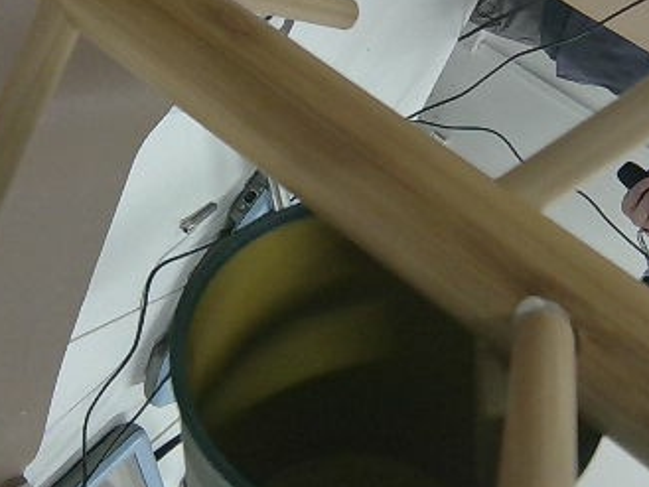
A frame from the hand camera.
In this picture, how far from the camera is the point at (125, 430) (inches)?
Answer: 39.2 in
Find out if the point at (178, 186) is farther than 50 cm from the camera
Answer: Yes
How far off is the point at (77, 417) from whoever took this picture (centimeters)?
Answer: 91.2 cm
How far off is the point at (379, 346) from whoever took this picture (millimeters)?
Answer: 208 mm
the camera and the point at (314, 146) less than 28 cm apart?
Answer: Yes
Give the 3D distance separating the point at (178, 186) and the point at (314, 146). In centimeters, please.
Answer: 63.2 cm
